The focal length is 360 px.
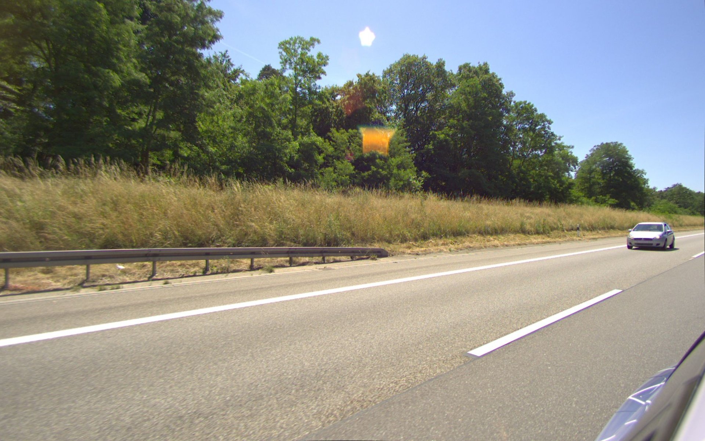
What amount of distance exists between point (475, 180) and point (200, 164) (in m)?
34.3

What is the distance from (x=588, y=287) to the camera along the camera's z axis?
797 centimetres

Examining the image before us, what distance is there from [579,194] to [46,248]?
82.2 metres

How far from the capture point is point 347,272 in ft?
33.7

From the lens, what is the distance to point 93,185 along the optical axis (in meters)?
11.3

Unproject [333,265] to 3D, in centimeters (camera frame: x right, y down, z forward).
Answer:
(-44, 151, 1166)

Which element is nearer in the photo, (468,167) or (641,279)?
(641,279)

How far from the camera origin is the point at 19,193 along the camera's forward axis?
9.95 meters

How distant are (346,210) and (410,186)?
66.5ft

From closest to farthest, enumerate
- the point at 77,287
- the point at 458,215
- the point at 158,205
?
the point at 77,287 < the point at 158,205 < the point at 458,215

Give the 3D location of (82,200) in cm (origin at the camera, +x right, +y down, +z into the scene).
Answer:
(-782, -45, 1073)

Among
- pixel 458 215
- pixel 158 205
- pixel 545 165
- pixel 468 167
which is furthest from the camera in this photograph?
pixel 545 165

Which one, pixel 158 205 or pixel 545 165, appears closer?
pixel 158 205

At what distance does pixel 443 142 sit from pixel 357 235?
1216 inches

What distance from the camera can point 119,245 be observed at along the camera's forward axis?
392 inches

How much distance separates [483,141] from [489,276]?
3874cm

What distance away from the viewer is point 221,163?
23.1 meters

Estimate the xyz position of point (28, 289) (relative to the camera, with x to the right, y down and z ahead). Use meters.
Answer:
(-6.33, 1.40, 7.22)

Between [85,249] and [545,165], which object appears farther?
[545,165]

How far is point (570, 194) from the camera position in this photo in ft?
210

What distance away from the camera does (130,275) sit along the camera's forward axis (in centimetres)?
871

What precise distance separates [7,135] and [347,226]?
1983 cm

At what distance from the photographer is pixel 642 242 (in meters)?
19.9
